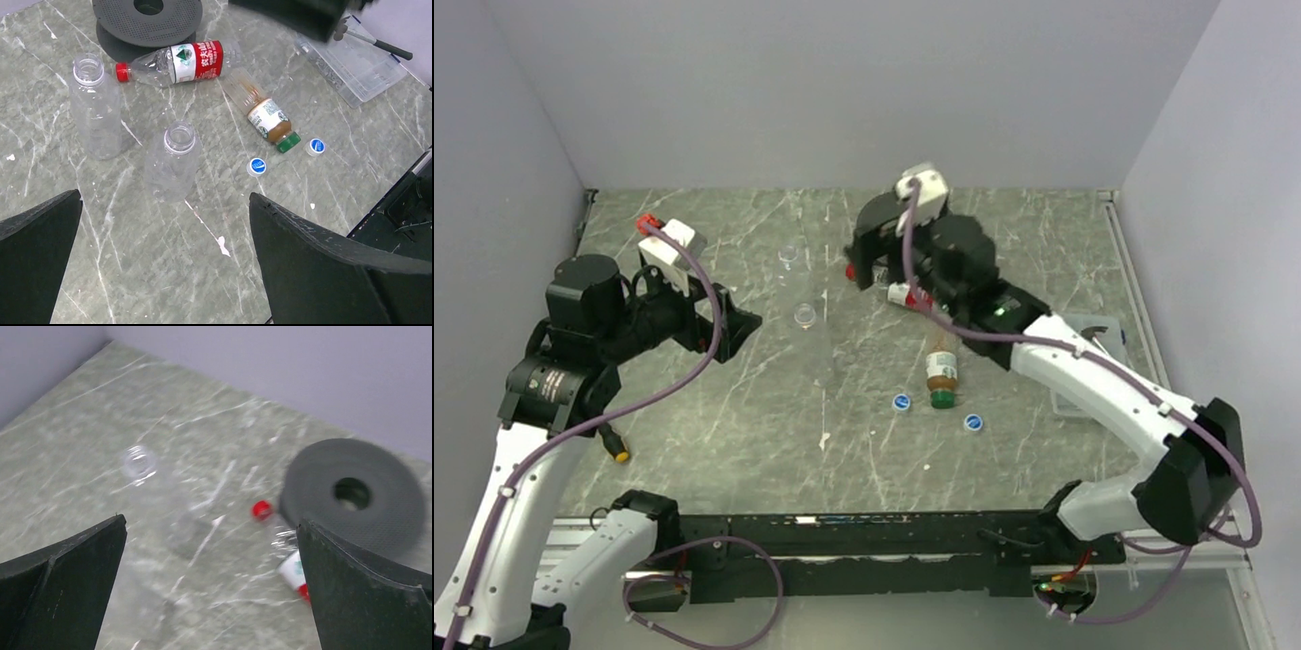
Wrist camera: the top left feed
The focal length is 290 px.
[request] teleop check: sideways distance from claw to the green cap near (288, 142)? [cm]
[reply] To line the gripper up with the green cap near (288, 142), it needs to move 19.5cm to the right.
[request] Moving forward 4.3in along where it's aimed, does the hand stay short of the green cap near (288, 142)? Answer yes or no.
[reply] yes
